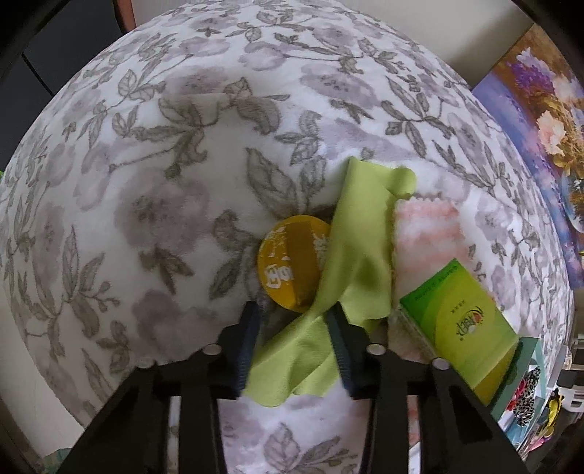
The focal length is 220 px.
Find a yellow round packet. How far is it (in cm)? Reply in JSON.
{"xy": [291, 255], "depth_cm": 11.4}
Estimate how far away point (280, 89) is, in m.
0.151
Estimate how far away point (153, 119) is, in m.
0.132
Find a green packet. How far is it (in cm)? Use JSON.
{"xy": [457, 315], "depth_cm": 8.3}
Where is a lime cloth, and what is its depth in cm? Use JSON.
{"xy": [296, 362], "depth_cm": 10.8}
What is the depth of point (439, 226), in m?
0.139
